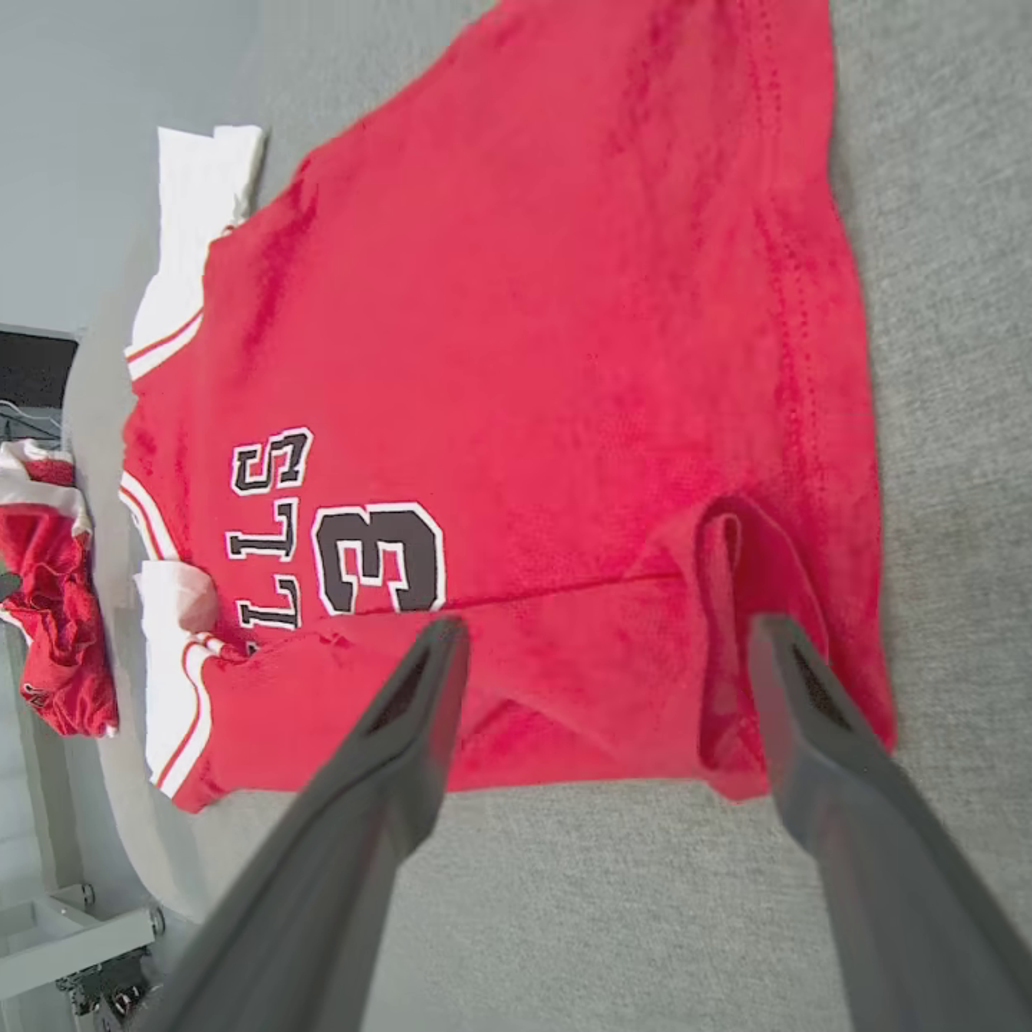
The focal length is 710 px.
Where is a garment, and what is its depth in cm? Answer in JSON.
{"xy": [29, 499], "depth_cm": 49.7}
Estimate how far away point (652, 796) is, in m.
0.182
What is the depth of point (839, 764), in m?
0.079
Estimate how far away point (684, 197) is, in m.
0.157
